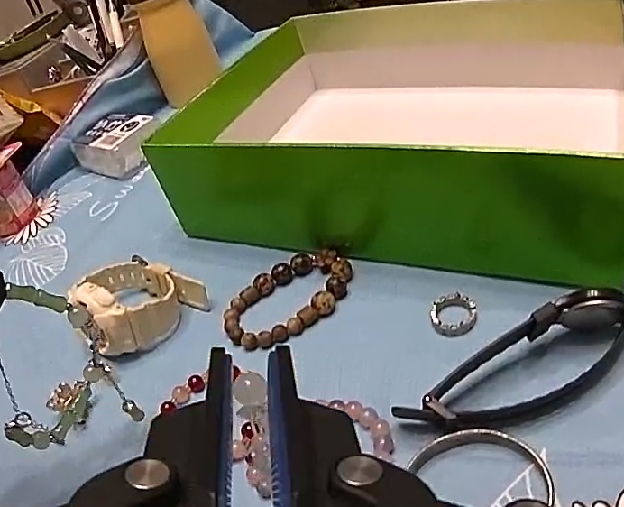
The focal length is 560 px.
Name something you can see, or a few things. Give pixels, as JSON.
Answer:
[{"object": "jade bead strand", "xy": [32, 301]}, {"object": "white bead bracelet", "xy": [253, 385]}]

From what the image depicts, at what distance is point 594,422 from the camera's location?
7.61 inches

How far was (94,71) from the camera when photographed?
549 millimetres

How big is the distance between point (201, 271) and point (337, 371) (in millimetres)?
124

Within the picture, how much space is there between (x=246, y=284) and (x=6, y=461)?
170 mm

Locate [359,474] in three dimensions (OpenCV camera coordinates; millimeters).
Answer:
(8, 35, 82)

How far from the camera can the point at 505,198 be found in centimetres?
23.2

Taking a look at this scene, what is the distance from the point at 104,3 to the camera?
552 mm

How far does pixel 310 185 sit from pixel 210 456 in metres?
0.208

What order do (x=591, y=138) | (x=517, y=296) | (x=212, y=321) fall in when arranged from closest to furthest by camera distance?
(x=517, y=296) → (x=212, y=321) → (x=591, y=138)

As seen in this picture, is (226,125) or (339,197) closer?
(339,197)

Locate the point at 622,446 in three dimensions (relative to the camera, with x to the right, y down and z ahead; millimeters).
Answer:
(121, 75, 181)

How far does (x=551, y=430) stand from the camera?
198 millimetres

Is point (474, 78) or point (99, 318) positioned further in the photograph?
point (474, 78)

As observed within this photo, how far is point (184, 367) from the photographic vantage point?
27.9 centimetres

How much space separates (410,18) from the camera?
0.399 metres

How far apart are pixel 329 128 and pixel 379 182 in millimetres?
182

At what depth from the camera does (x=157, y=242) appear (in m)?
0.375
